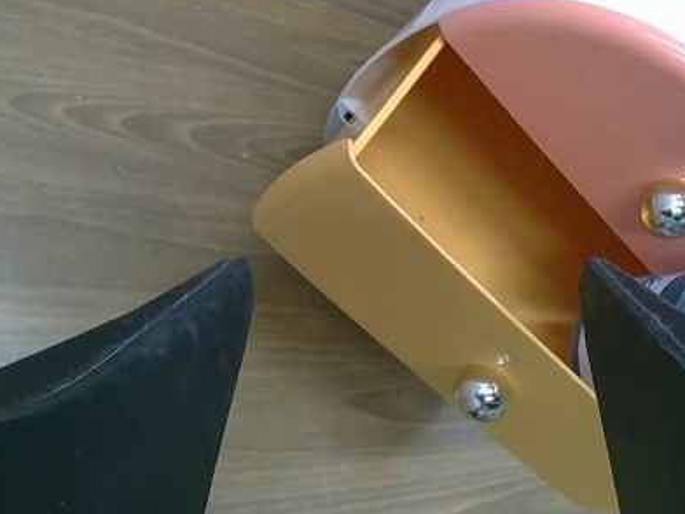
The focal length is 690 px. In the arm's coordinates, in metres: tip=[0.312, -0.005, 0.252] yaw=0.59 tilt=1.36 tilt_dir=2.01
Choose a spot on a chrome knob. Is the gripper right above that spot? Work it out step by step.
Chrome knob: pixel (670, 210)
Spot straight below the gripper: (139, 401)
Offset right in the picture ≈ 0.131 m
Offset up in the picture ≈ 0.055 m
Picture right, in the arm's axes = (cos(yaw), sin(yaw)) = (cos(0.59), sin(0.59)) = (0.831, 0.556)
Picture up, in the arm's axes = (-sin(yaw), cos(yaw)) = (-0.556, 0.831)
Move = offset right × picture right + offset up × picture up = 0.131 × (0.831, 0.556) + 0.055 × (-0.556, 0.831) = (0.078, 0.119) m
Target = tip + move = (0.312, -0.005) + (0.078, 0.119) = (0.390, 0.114) m
Distance to move = √(0.078² + 0.119²) = 0.142 m
Lined up (within 0.02 m)? 0.142 ≥ 0.02, so no
